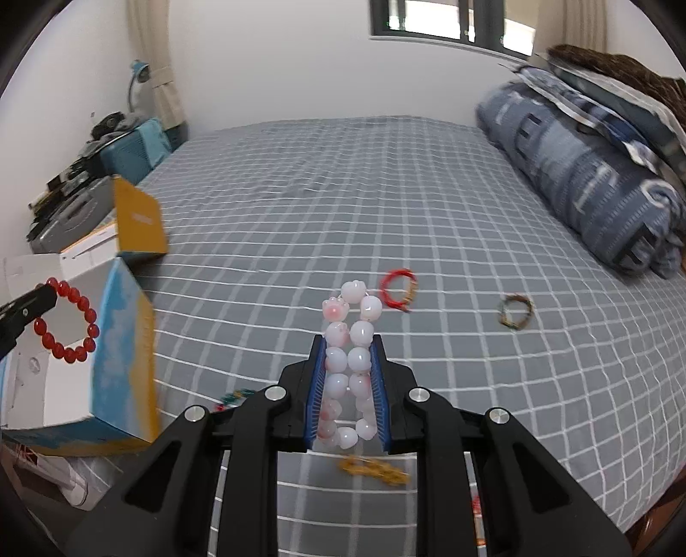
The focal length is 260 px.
<question>which is deeper the spot at pixel x=513, y=281 or the spot at pixel x=267, y=191
Return JSON.</question>
<answer>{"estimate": "spot at pixel x=267, y=191"}</answer>
<question>Need depth of the spot at pixel x=411, y=418 from the camera. [cm] Round it. Return JSON.</question>
<answer>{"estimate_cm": 7}</answer>
<question>Can you tell how far the spot at pixel x=216, y=151 is from the camera? [cm] Round it. Return JSON.</question>
<answer>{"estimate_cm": 89}</answer>
<question>Say whether the spot at pixel x=432, y=349 is located less than 70 cm from the camera that shot this. Return JSON.</question>
<answer>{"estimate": true}</answer>
<question>From where the camera sits, does the spot at pixel x=402, y=390 lie nearer than the spot at pixel x=369, y=347? Return JSON.</question>
<answer>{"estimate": true}</answer>
<question>What's the 3D distance the spot at pixel x=402, y=390 to the spot at pixel x=216, y=151? [cm] Round it. Return JSON.</question>
<answer>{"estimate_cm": 114}</answer>
